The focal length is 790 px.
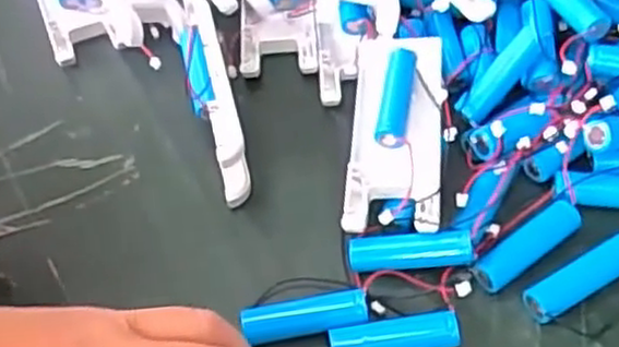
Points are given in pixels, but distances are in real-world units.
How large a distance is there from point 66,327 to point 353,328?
11.1 cm

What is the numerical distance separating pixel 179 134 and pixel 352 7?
10.6cm

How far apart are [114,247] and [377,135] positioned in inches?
5.00

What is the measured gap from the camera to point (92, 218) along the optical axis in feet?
1.19

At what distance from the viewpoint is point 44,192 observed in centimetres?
36.9

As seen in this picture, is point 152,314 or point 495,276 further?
point 495,276

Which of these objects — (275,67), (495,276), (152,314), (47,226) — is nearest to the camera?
(152,314)

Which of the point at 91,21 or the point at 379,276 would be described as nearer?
the point at 379,276

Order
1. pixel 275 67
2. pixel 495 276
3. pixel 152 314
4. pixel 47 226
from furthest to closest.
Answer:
1. pixel 275 67
2. pixel 47 226
3. pixel 495 276
4. pixel 152 314

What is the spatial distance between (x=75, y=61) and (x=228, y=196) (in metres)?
0.12

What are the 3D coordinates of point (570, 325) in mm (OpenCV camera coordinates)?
(104, 60, 316)

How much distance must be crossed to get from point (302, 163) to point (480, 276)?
0.320 feet

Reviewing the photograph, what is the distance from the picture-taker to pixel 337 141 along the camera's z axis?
377mm

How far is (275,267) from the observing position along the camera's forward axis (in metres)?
0.34

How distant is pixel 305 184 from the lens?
0.36 metres

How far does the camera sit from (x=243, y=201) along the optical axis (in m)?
0.36

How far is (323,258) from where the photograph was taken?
33.9 centimetres

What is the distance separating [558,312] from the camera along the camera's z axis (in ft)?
1.03

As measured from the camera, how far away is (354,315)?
1.033ft

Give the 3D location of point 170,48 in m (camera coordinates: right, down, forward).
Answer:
(-0.074, -0.066, 0.418)

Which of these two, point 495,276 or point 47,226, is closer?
point 495,276

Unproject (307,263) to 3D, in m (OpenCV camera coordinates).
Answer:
(-0.001, 0.039, 0.339)

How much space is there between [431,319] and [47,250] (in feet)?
0.56
